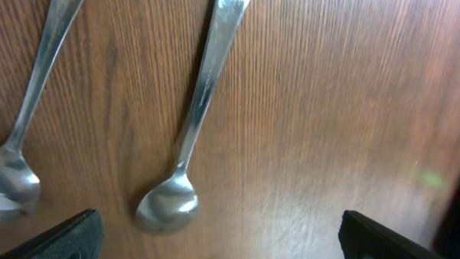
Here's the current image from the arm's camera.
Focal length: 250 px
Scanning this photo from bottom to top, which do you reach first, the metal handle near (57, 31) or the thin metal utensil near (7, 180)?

the thin metal utensil

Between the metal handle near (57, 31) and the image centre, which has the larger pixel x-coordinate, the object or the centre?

the centre

